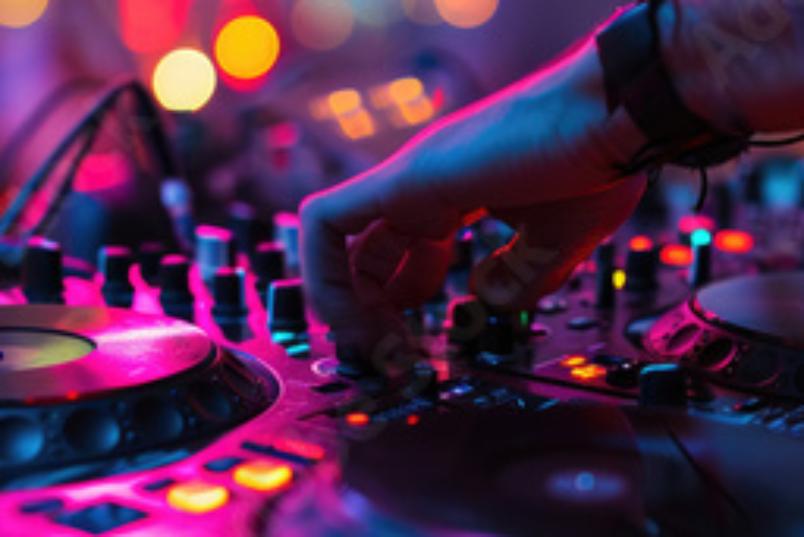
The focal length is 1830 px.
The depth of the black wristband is 63.5 cm.
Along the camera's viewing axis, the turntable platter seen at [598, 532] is 49.2 cm out.
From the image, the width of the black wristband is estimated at 2.3 cm.
